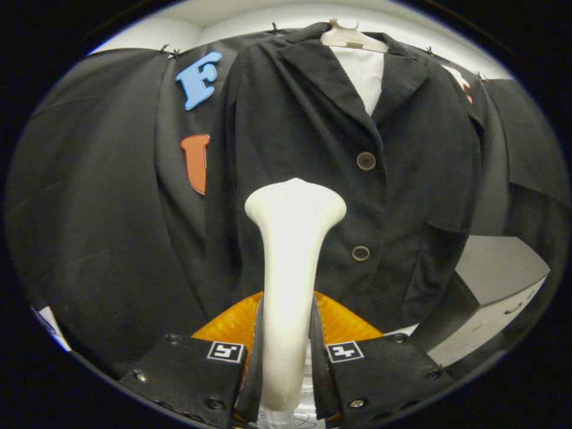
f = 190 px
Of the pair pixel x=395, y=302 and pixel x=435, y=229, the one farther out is pixel x=395, y=302.
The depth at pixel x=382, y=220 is twenty-one centimetres.
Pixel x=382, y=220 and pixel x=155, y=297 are one hundred six centimetres apart.
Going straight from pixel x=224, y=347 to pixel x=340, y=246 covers nineteen centimetres.
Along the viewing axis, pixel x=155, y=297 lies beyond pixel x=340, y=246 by fifty centimetres.
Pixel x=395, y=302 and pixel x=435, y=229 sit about fourteen centimetres from each other.
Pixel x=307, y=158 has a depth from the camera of twenty-one centimetres.
